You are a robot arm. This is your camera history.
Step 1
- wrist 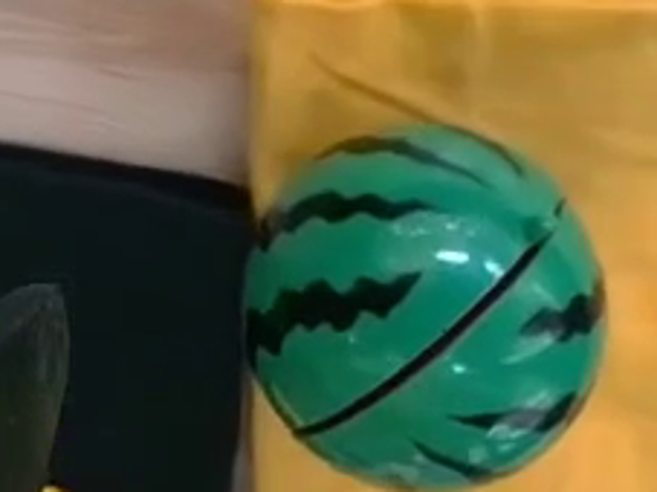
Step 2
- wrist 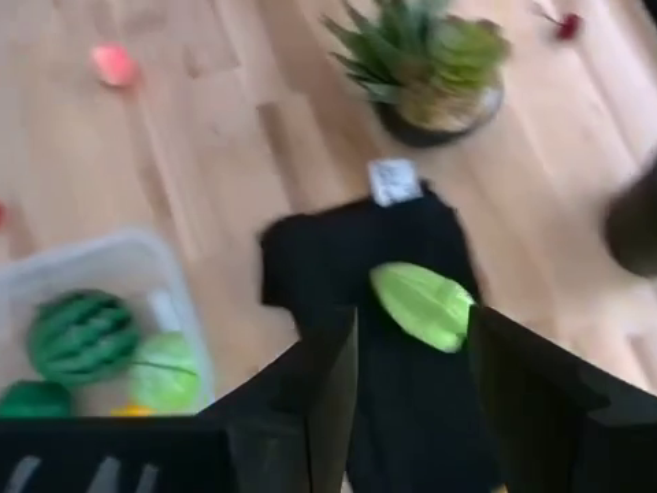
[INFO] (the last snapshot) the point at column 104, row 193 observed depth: 36.1 centimetres
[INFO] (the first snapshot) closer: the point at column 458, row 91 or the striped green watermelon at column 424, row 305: the striped green watermelon at column 424, row 305
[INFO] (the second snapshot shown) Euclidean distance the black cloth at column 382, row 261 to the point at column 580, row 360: 26.5 centimetres
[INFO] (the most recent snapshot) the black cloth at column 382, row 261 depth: 33.5 centimetres
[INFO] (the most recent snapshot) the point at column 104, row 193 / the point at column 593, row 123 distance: 42.3 centimetres
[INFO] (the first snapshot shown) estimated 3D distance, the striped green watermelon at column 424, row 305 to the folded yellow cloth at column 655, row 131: 7.7 centimetres
